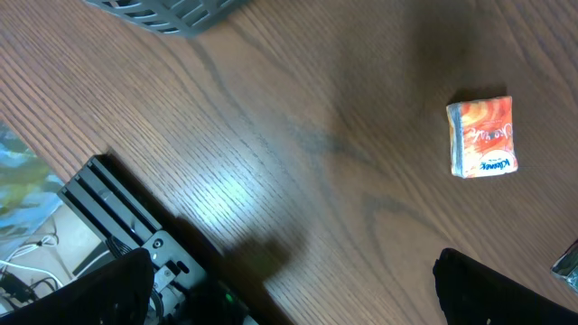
Input: Give the along-axis distance from the fingertip plane to the orange tissue pack. In millimetres, please.
Output: 191 millimeters.
Input: What direction, left or right, puts the gripper in line with the orange tissue pack?
Output: Right.
